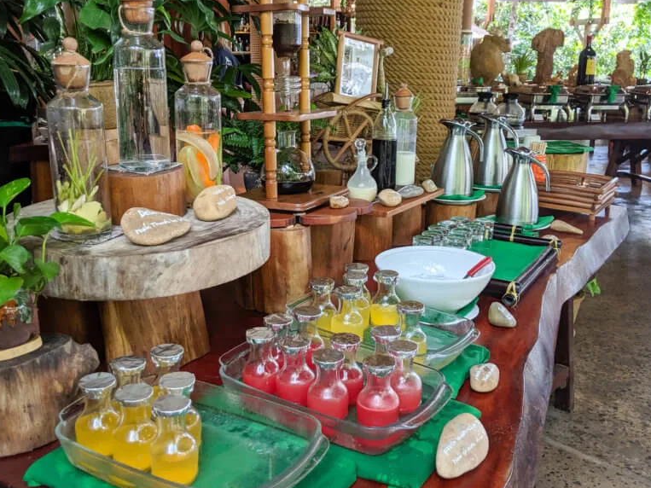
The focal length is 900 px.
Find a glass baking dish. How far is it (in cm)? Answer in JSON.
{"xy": [226, 457], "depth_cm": 119.3}
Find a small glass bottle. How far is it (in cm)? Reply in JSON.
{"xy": [78, 146], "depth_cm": 146.4}
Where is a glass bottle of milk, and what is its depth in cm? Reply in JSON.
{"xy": [405, 137], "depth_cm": 225.2}
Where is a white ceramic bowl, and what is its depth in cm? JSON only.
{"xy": [436, 275], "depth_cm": 187.0}
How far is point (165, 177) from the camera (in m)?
1.521
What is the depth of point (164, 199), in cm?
152.2
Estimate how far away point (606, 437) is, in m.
2.578
